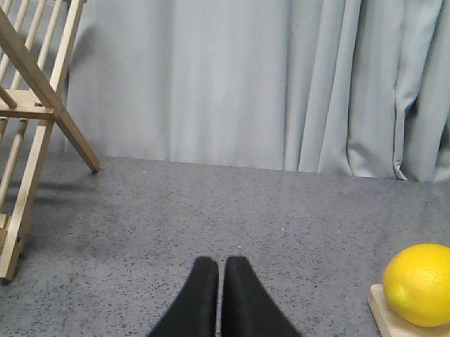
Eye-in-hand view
gripper to the lemon: go left or go right? Right
Robot self-check: advance 30 cm in gripper direction; still short of the lemon? Reply YES or NO. NO
